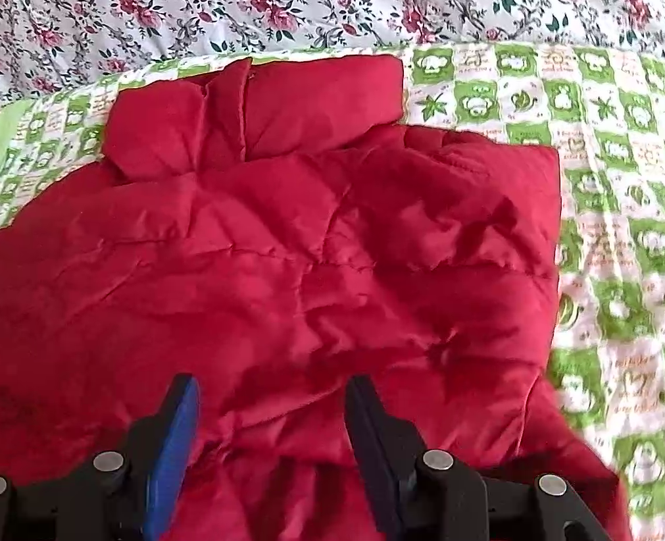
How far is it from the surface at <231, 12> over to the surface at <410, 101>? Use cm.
20.3 cm
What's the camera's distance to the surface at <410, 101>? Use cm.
32.3 cm
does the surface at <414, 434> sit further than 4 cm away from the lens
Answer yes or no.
yes
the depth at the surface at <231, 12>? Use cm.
34.1 cm
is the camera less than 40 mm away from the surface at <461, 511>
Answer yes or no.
no
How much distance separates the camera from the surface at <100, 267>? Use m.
0.199 m
